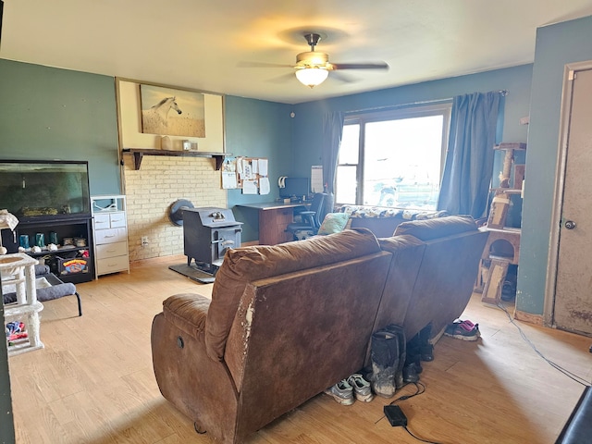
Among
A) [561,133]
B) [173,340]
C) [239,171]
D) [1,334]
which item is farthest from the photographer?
[239,171]

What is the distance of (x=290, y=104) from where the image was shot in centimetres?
666

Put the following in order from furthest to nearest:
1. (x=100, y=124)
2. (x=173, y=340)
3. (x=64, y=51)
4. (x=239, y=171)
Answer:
(x=239, y=171)
(x=100, y=124)
(x=64, y=51)
(x=173, y=340)

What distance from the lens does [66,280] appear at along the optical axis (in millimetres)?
4258

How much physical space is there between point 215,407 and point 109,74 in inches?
170

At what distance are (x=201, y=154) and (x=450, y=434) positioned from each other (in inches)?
181

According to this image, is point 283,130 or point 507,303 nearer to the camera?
point 507,303

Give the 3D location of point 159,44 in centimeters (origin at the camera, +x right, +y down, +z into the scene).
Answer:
(-124, -161, 347)

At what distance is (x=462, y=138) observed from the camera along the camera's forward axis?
4.53 metres

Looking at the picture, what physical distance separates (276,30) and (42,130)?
9.61 feet

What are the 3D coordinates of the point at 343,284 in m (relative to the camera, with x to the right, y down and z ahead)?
(0.23, 0.30, 1.83)

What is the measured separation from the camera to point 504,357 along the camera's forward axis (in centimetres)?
270

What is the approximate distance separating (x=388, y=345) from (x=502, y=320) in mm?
1823

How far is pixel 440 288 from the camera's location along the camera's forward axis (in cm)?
263

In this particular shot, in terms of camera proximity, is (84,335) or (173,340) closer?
(173,340)

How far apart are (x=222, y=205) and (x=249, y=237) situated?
75 centimetres

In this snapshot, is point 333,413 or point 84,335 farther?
point 84,335

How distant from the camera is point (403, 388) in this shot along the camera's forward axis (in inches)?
90.7

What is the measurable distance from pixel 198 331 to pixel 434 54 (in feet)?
11.3

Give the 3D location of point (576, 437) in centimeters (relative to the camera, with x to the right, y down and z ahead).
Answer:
(90, 69, 122)

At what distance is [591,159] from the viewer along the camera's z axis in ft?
9.49

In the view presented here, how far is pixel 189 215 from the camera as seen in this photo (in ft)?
15.9

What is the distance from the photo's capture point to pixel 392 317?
2293 mm
